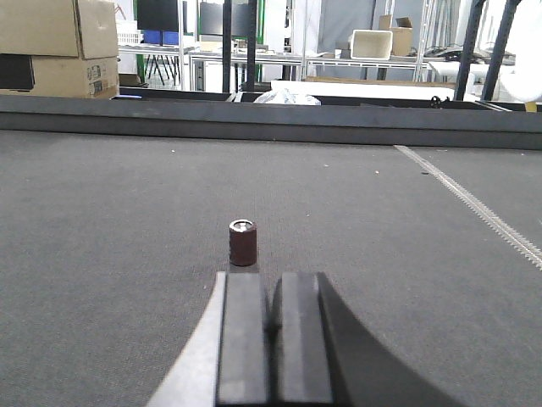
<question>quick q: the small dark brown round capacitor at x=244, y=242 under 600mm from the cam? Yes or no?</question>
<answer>yes</answer>
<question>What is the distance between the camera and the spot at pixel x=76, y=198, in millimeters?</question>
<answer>588mm</answer>
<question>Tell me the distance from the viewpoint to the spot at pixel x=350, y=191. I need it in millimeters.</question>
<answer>658mm</answer>
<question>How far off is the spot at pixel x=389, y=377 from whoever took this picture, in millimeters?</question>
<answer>77mm</answer>
